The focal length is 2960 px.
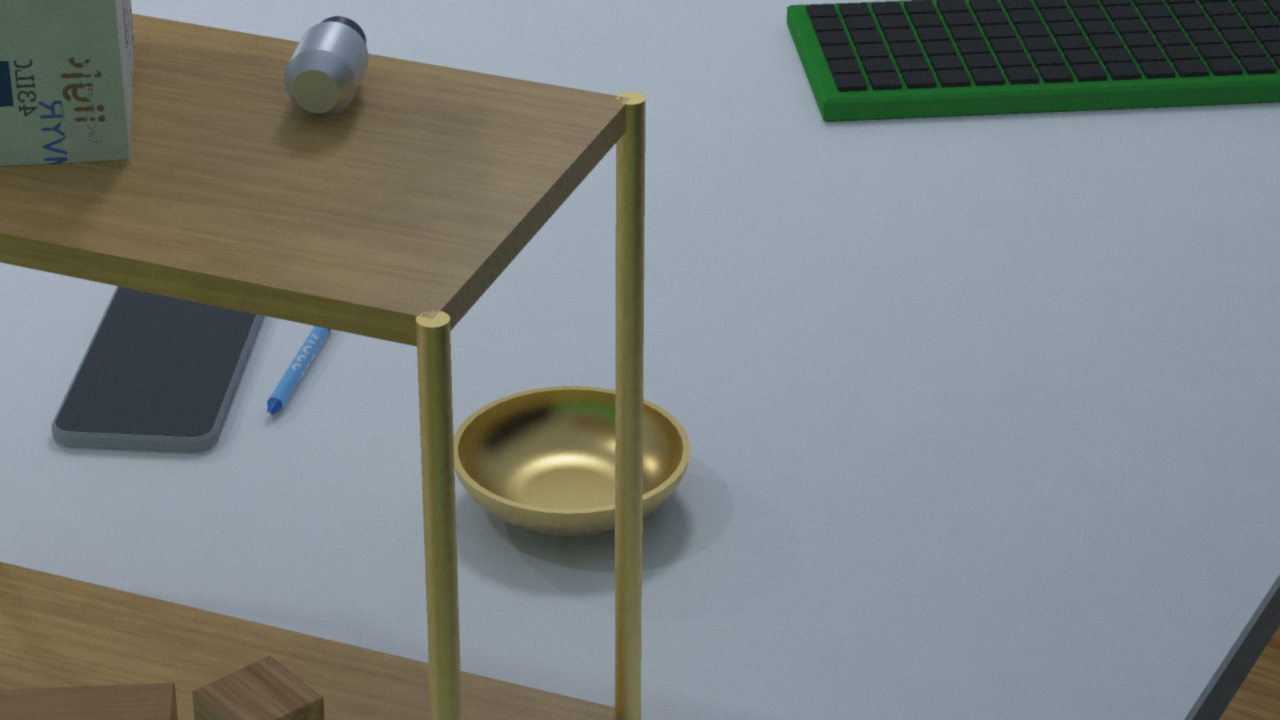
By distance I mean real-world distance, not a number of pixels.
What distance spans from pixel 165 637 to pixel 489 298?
1.040ft

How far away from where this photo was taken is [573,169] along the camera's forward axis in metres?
0.960

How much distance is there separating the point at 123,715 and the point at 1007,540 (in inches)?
15.17

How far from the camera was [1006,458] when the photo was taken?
130.9cm

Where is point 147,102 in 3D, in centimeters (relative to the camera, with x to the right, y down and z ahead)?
(-16.6, -8.7, 99.6)

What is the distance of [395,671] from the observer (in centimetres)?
115.3

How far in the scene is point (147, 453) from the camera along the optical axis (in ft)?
4.292

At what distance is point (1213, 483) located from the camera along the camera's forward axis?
1.293 metres

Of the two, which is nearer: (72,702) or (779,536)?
(72,702)

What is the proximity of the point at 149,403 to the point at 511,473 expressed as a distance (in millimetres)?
173

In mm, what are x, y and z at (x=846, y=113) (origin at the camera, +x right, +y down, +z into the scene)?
(112, -133, 1599)

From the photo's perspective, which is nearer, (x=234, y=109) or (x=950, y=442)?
(x=234, y=109)

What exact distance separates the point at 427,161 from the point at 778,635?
31.8 centimetres

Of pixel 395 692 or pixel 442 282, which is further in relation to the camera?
pixel 395 692

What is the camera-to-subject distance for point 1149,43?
1652mm

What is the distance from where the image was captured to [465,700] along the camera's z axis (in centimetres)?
113.7

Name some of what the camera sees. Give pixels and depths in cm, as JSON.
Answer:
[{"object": "phone", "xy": [157, 375], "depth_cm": 135.0}, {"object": "plug", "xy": [327, 66], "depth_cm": 97.3}]

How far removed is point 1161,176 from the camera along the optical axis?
154.8cm
